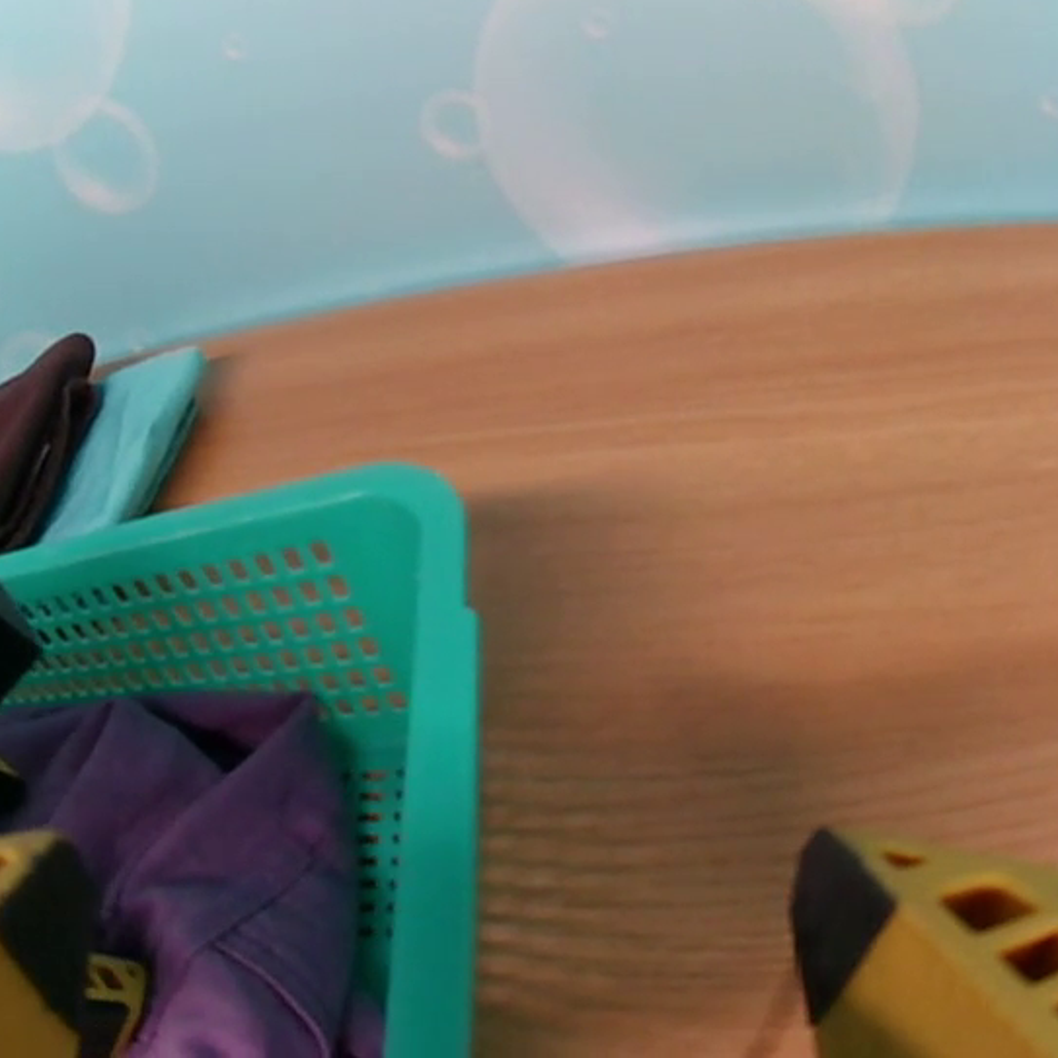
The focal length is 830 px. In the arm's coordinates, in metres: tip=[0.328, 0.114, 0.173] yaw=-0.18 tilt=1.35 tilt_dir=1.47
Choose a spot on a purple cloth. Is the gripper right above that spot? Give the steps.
Purple cloth: pixel (226, 944)
Spot straight below the gripper: (626, 1053)
Offset right in the image ≈ -0.104 m
Offset up in the image ≈ 0.031 m
Image right, in the arm's axes = (cos(yaw), sin(yaw)) = (cos(-0.18), sin(-0.18)) = (0.984, -0.179)
Image up, in the arm's axes = (-sin(yaw), cos(yaw)) = (0.179, 0.984)
Move = offset right × image right + offset up × image up = -0.104 × (0.984, -0.179) + 0.031 × (0.179, 0.984) = (-0.097, 0.049) m
New position = tip + move = (0.328, 0.114) + (-0.097, 0.049) = (0.231, 0.163) m
Length of the move = √((-0.097)² + 0.049²) = 0.109 m
Lined up (within 0.02 m)? 0.109 ≥ 0.02, so no
